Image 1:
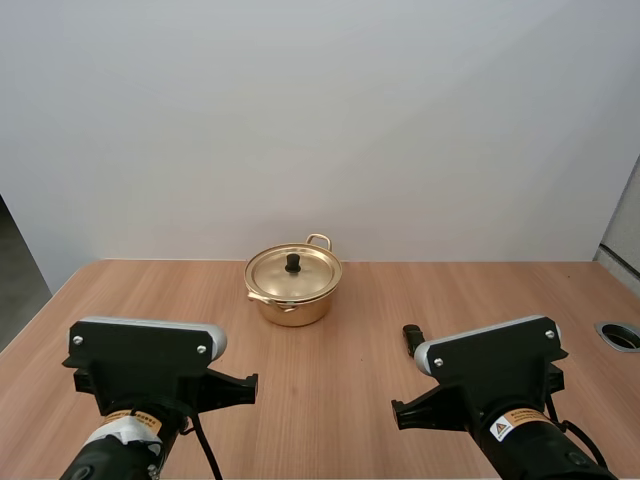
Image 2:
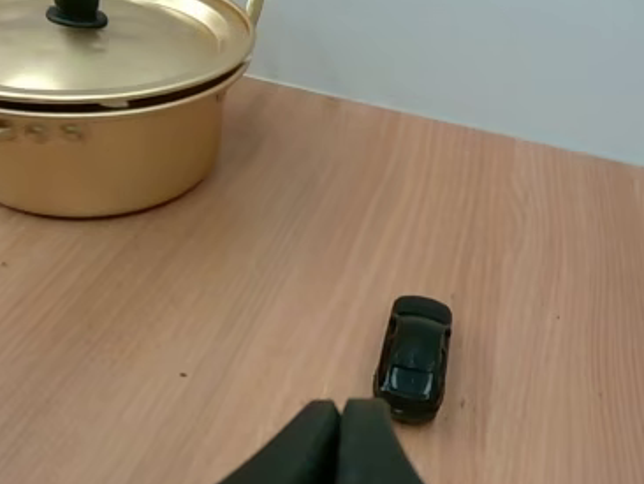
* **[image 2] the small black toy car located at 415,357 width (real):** 1.1 inches
